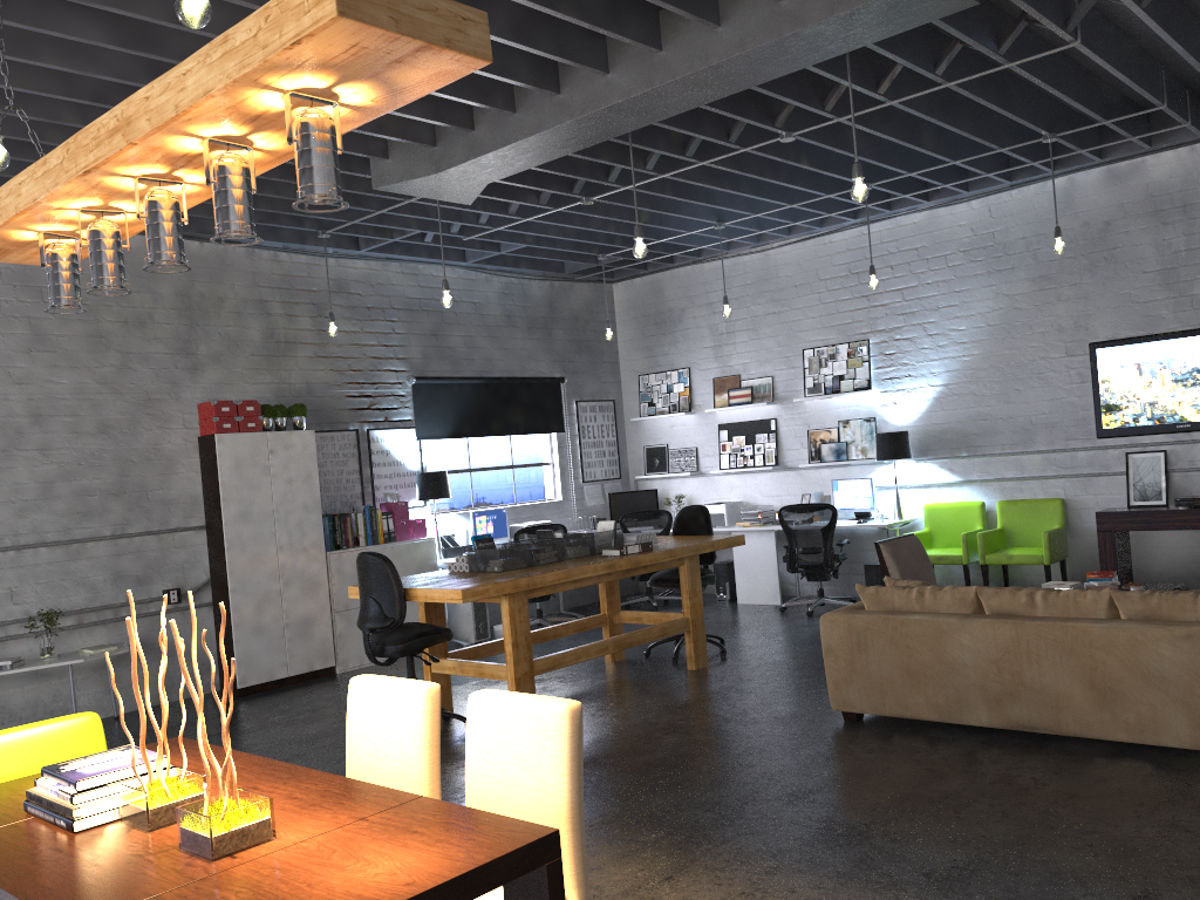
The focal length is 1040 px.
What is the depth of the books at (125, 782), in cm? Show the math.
Endpoints: (34, 780), (171, 777)
Physical size ≈ 36.4 cm
Apparent size = √((171 − 34)² + (780 − 777)²) = 137 px
Distance = focal length × physical size / apparent size = 1040 × 36.4 / 137 = 276.3 cm
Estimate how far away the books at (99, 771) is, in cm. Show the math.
Endpoints: (55, 778), (156, 753)
Physical size ≈ 27.5 cm
Apparent size = √((156 − 55)² + (778 − 753)²) = 104 px
Distance = focal length × physical size / apparent size = 1040 × 27.5 / 104 = 275.0 cm
